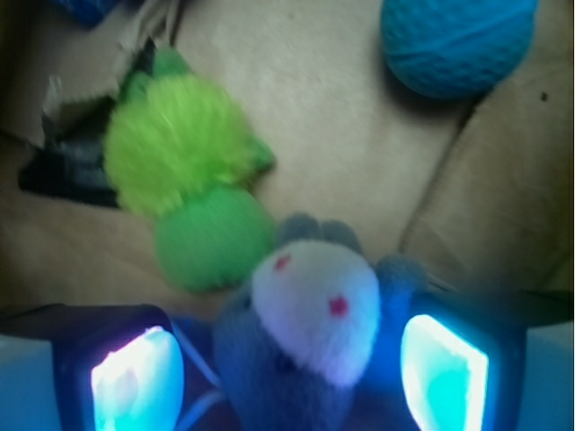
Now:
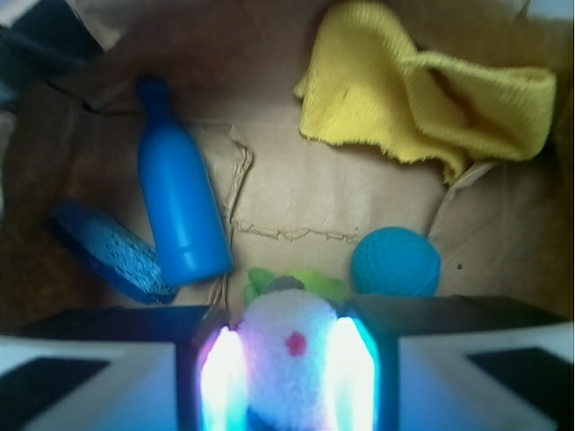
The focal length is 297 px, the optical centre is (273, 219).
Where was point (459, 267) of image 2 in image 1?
[543, 97]
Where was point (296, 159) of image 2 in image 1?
out of view
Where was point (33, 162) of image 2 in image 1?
out of view
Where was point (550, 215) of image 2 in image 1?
out of view
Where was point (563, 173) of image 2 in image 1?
out of view
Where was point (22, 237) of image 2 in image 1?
out of view
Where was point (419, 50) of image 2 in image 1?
out of view
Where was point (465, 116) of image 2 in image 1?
out of view
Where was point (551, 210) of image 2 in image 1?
out of view
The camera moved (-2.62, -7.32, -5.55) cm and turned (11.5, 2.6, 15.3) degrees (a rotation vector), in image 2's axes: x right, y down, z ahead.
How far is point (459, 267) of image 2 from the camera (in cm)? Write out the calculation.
In image 1: (543, 97)
Lens distortion: too large to triangulate
Depth ≈ 16.2 cm
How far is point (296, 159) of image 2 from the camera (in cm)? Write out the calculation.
In image 1: out of view, so can't triangulate
Depth ≈ 16.9 cm
